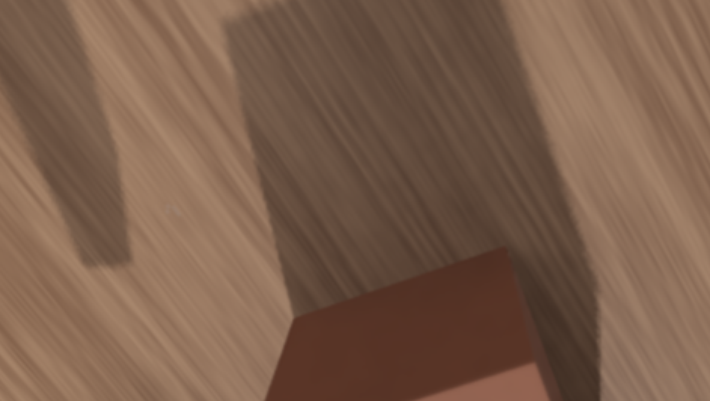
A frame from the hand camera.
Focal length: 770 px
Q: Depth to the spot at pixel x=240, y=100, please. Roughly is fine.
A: 5 in
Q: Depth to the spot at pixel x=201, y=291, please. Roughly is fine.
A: 5 in
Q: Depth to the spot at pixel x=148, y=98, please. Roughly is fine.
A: 5 in
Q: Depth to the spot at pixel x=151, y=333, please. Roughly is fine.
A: 5 in
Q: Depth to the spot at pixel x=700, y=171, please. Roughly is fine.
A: 5 in
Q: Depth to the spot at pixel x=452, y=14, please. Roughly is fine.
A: 5 in
